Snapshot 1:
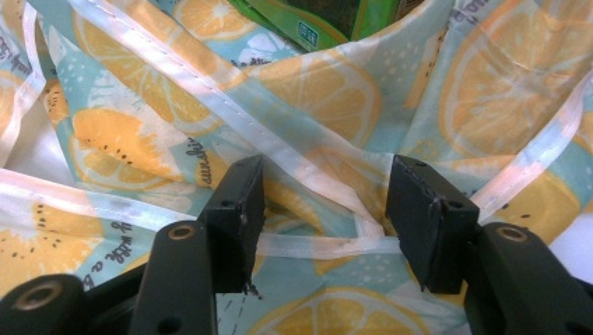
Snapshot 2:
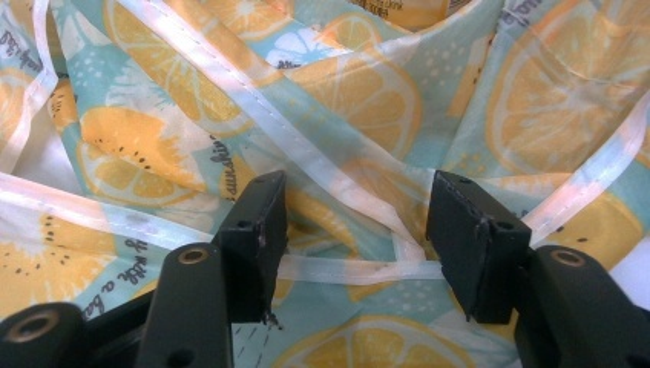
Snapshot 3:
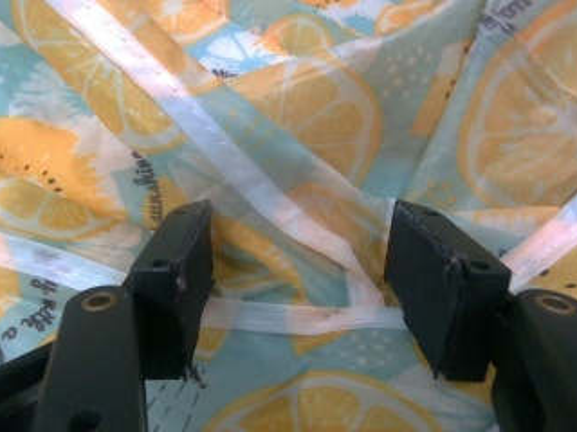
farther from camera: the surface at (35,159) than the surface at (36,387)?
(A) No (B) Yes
B
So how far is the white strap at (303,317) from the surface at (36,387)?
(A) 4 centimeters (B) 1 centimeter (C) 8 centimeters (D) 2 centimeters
C
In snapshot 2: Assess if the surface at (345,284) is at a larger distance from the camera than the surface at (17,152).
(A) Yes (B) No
B
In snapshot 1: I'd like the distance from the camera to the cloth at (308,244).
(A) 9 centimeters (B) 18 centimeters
A
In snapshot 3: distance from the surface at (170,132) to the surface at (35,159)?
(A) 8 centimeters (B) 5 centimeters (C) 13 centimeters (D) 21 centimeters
B
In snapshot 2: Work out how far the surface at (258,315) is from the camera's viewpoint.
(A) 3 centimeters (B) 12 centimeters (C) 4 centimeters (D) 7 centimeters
D
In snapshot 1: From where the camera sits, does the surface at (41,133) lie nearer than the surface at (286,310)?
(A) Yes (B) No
B
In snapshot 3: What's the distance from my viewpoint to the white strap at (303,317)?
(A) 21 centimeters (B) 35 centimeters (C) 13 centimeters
C
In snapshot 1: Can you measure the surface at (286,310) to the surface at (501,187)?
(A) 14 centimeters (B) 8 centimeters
B
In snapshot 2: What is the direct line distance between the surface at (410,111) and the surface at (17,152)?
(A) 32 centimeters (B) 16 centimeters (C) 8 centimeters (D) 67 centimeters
B
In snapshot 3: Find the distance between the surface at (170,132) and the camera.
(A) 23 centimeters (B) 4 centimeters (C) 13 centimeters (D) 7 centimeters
C
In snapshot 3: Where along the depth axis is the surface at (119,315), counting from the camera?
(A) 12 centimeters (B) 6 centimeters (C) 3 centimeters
B
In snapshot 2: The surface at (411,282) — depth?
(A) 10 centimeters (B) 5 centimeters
A
